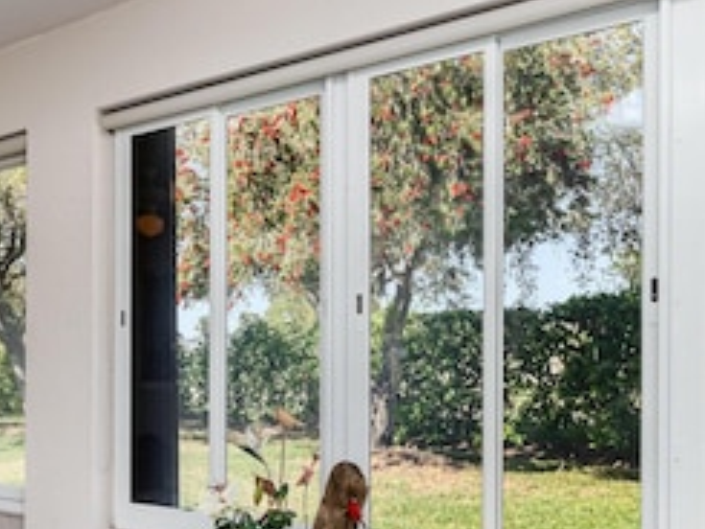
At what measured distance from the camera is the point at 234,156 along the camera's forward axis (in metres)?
3.26

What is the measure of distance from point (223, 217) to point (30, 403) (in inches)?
49.6

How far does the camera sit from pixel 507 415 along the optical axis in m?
2.68

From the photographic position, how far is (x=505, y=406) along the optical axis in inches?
106

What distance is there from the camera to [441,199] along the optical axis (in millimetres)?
2860

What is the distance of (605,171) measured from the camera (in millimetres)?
2660

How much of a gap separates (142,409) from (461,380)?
4.45 ft

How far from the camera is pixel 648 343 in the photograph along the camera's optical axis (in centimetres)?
252

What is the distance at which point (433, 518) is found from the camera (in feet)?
8.96

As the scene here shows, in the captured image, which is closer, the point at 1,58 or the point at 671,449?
the point at 671,449

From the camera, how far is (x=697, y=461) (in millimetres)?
2399

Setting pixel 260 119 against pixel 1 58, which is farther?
pixel 1 58

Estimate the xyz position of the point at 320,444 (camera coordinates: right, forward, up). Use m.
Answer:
(-0.12, 2.92, -0.63)

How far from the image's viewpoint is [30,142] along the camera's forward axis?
3.67 metres

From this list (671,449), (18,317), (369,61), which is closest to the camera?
(671,449)

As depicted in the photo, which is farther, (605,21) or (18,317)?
(18,317)

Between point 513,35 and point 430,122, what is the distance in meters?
0.34

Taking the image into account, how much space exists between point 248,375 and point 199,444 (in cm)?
36

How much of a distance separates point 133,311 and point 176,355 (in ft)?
0.91

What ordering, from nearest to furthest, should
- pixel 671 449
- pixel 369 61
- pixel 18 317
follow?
pixel 671 449 → pixel 369 61 → pixel 18 317

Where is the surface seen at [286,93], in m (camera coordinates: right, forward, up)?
(-0.26, 3.16, 0.60)

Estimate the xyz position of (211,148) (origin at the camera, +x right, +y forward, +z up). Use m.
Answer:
(-0.56, 3.30, 0.44)

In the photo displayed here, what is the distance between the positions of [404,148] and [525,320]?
69 centimetres
